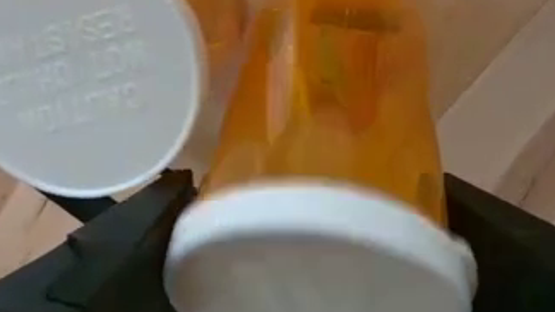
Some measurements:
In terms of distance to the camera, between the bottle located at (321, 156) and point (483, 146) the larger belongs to point (483, 146).
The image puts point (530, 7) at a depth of 14.2 centimetres.
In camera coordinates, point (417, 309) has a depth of 8.3 centimetres.
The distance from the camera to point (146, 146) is 10.0 centimetres.
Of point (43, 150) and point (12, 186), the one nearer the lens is point (43, 150).
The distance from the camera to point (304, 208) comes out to 7.5 centimetres.
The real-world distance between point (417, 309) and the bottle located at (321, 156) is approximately 2.6 centimetres.
